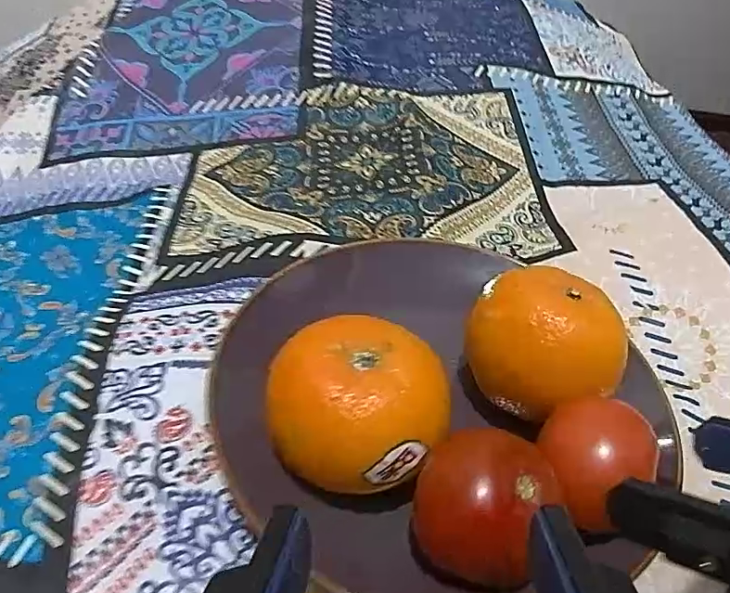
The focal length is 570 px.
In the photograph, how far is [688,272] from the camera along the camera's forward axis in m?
0.291

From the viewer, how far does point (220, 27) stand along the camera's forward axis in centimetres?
45.0

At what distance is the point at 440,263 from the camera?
28.4 centimetres

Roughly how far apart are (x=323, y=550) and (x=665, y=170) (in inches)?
14.64

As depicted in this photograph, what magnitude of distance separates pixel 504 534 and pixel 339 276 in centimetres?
15.2

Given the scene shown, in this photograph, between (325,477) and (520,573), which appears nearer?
(520,573)

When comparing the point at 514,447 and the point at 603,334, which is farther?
the point at 603,334

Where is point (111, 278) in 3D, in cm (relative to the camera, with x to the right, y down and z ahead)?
(-14.2, -1.3, 29.8)

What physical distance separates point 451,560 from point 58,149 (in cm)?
39.9

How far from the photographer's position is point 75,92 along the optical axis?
404 mm

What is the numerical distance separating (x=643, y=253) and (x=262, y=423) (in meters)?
0.238

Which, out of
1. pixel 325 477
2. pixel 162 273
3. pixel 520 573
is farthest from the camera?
pixel 162 273

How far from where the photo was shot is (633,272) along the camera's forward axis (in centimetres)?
29.8

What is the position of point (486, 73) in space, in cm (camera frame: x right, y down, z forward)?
(9.6, -18.8, 44.4)

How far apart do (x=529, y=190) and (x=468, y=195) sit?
0.047 meters

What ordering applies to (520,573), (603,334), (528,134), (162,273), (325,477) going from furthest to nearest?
1. (528,134)
2. (162,273)
3. (603,334)
4. (325,477)
5. (520,573)

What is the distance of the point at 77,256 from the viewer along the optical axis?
1.054 ft

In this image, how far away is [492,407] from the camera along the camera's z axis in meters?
0.230

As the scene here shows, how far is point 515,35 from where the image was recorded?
0.488m

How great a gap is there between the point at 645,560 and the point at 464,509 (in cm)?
7.9

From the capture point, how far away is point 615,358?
20.9 centimetres

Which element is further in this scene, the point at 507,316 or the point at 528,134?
the point at 528,134

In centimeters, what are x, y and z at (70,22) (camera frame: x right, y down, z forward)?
(-31.9, -30.2, 50.5)
